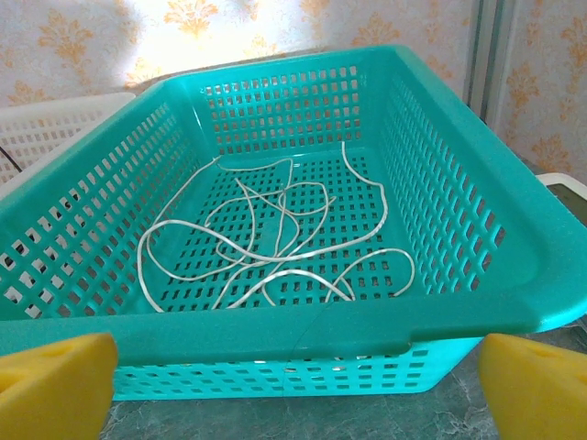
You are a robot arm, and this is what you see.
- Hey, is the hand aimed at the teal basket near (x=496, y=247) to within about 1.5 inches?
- No.
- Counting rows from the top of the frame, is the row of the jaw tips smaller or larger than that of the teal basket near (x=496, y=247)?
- Larger.
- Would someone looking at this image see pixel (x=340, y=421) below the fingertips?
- Yes.
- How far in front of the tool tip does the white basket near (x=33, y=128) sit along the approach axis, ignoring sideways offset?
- About 12.7 inches.
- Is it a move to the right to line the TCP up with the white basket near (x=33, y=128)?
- No.
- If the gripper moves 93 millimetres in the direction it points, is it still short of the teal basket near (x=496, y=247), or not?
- No.
